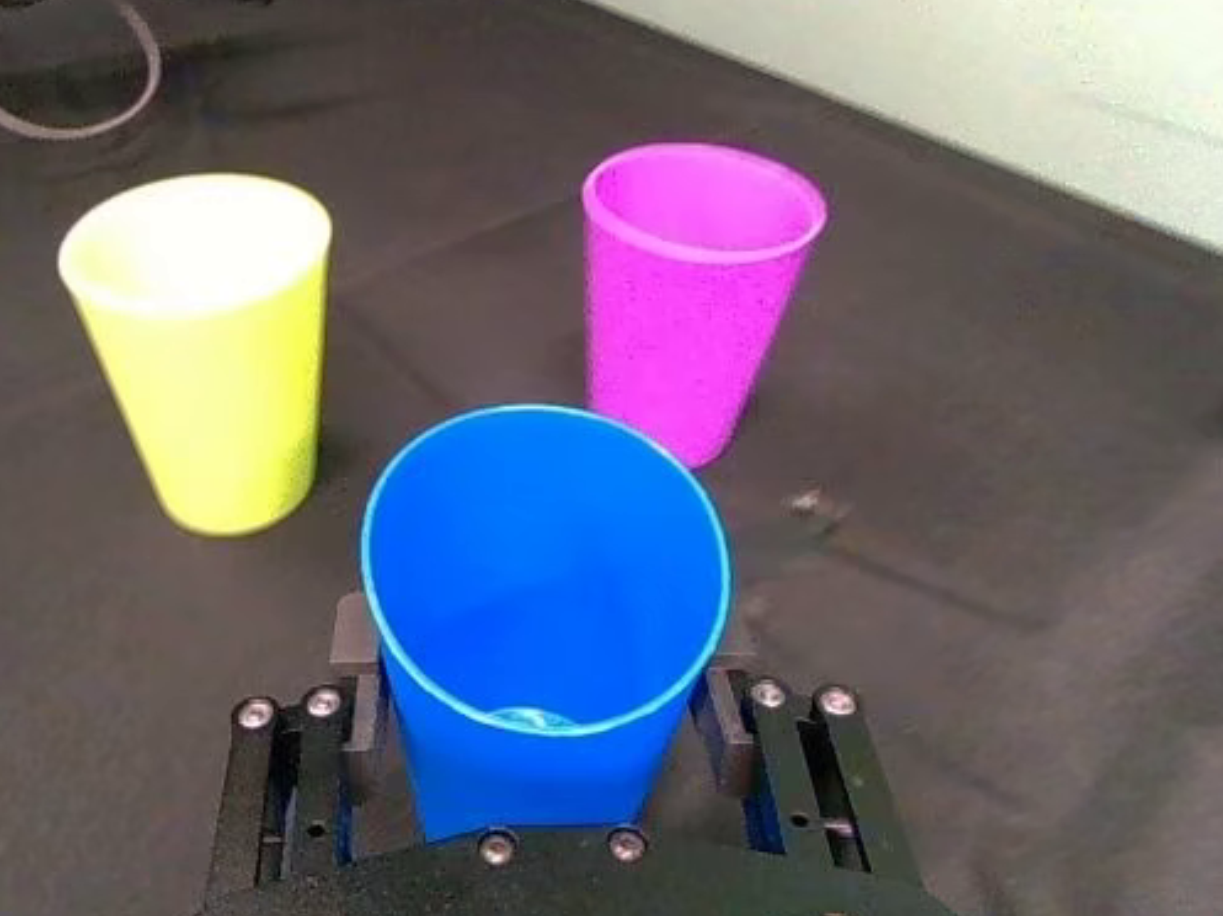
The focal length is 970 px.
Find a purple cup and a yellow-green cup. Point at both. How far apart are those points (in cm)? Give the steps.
Purple cup: pixel (675, 272), depth ≈ 24.4 cm
Yellow-green cup: pixel (195, 274), depth ≈ 26.6 cm
Offset across the image ≈ 12.7 cm
Depth offset = 26.6 - 24.4 = 2.2 cm
Total distance = sqrt(offset across the image^2 + depth offset^2) = sqrt(12.7^2 + 2.2^2) = 12.9 cm
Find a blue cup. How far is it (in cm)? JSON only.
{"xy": [545, 557], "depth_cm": 19.2}
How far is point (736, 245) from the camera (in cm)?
29.6
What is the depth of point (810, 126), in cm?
50.2
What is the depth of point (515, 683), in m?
0.214
